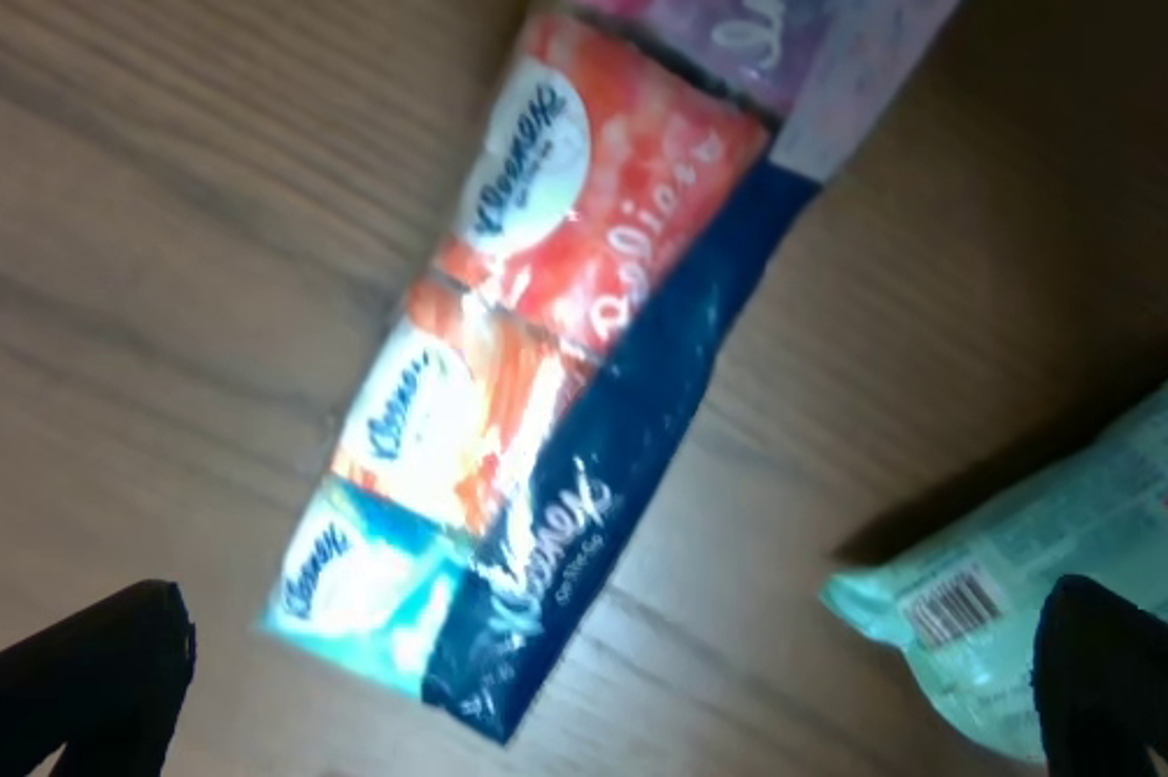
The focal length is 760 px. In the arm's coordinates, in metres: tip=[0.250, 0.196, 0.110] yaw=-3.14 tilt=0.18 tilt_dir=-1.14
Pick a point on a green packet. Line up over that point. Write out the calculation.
Green packet: at (1155, 512)
Spot straight below the gripper: (565, 439)
Offset right in the picture ≈ 0.138 m
Offset up in the picture ≈ -0.023 m
Picture right, in the arm's axes = (cos(yaw), sin(yaw)) = (cos(-3.14), sin(-3.14)) = (-1.000, -0.002)
Picture up, in the arm's axes = (-sin(yaw), cos(yaw)) = (0.002, -1.000)
Move = offset right · picture right + offset up · picture up = 0.138 · (-1.000, -0.002) + (-0.023) · (0.002, -1.000) = (-0.138, 0.023) m
Goal = tip + move = (0.250, 0.196) + (-0.138, 0.023) = (0.112, 0.219) m
Distance to move = √((-0.138)² + 0.023²) = 0.140 m
Lined up before moving (within 0.02 m)? 0.140 ≥ 0.02, so no
